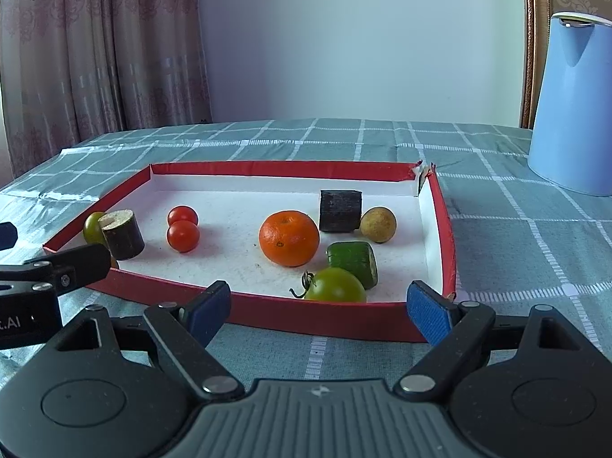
**Would pushing the orange at (289, 237) away from the dark cylindrical chunk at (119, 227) send it rightward in this image?**
yes

**Counting pixel columns from the left edge, does the tall light-blue jug come before the middle column?**
no

**The gripper is over the dark cylindrical chunk and must go to the tall light-blue jug. Which way across the image should it move, left or right?**
right

